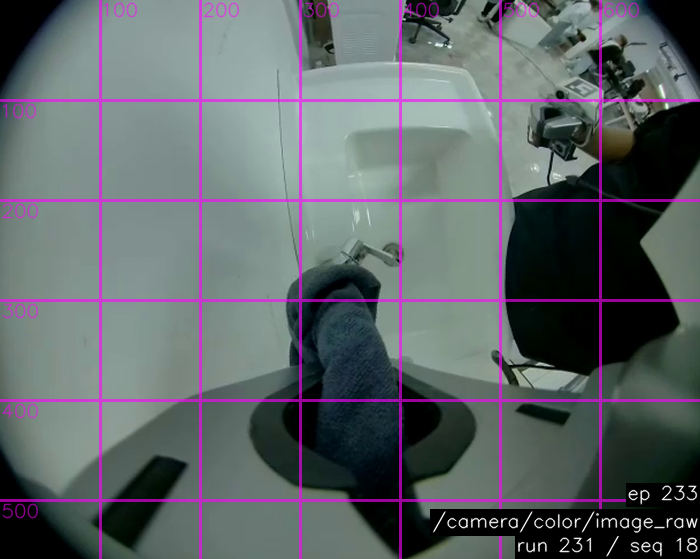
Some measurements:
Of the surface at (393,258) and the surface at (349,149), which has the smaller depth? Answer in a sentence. The surface at (349,149) sits closer.
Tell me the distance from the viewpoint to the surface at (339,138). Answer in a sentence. The surface at (339,138) sits about 12.4 in away.
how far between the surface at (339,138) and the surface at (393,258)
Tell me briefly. 12.8 in or so.
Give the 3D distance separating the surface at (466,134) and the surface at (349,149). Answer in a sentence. They're about 12.1 in apart.
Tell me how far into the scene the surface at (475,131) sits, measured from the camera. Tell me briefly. Depth: 11.5 in.
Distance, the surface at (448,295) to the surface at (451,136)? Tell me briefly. approx 18.1 in
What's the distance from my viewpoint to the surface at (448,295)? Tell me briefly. Approximately 19.7 in.
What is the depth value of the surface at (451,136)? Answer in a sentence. The camera is 12.8 in from the surface at (451,136).
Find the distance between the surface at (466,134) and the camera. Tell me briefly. 12.1 in.
